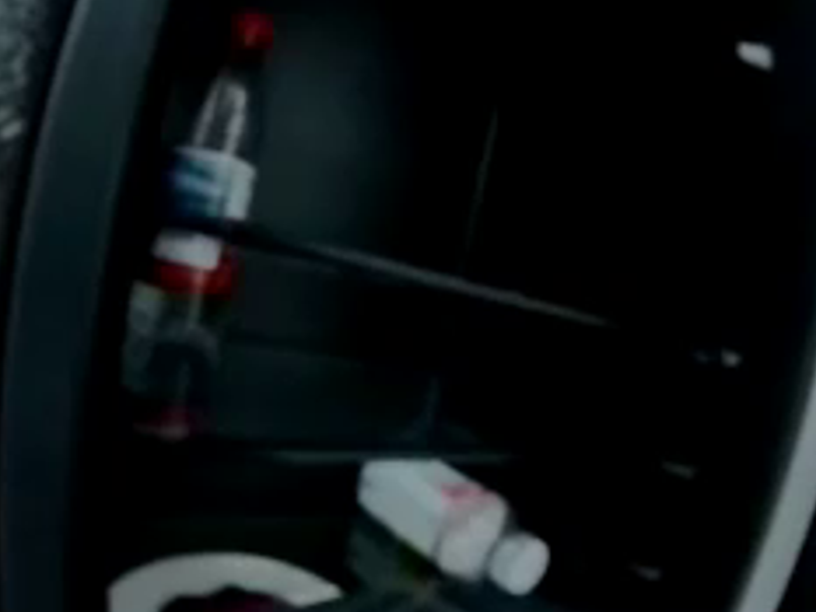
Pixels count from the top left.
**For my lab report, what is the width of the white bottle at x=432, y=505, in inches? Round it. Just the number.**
3

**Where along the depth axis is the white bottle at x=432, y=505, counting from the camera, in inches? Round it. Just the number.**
15

